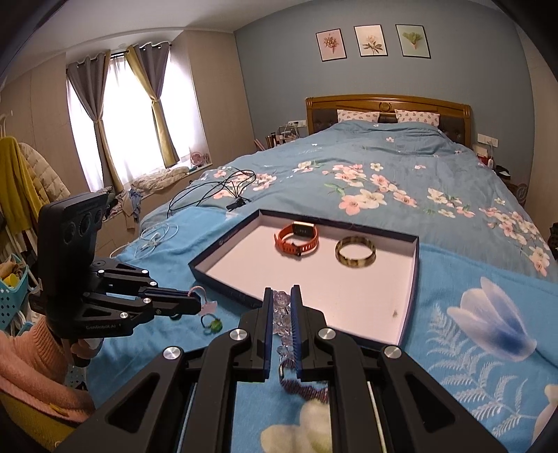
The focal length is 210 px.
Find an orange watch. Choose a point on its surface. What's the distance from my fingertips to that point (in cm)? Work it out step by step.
Where the fingertips would meet: at (281, 300), depth ≈ 12.9 cm
Orange watch: at (297, 228), depth ≈ 36.6 cm
Forward = object depth - fingertip depth = 36.6 - 12.9 = 23.7 cm
Right of the fingertips ≈ 2.8 cm
Down from the fingertips ≈ -5.8 cm
Straight-line distance = √(forward² + right² + down²) = √(23.7² + 2.8² + (-5.8)²) = 24.6 cm
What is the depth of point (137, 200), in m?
1.785
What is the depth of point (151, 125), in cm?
194.9
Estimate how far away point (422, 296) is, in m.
0.220
